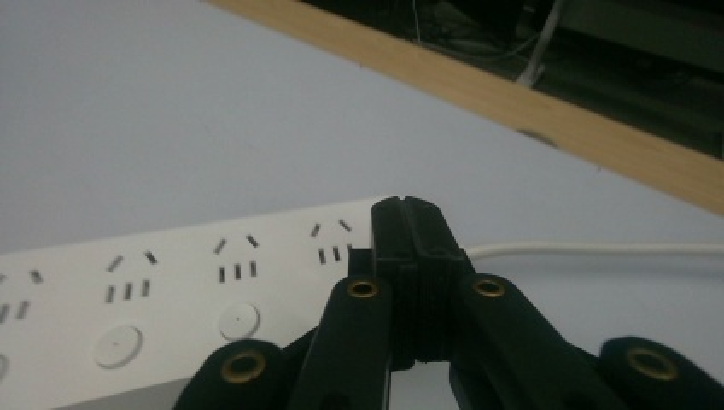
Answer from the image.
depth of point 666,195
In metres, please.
0.24

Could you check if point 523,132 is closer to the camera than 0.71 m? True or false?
True

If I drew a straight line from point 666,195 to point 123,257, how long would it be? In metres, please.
0.32

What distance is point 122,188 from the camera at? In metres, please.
0.22

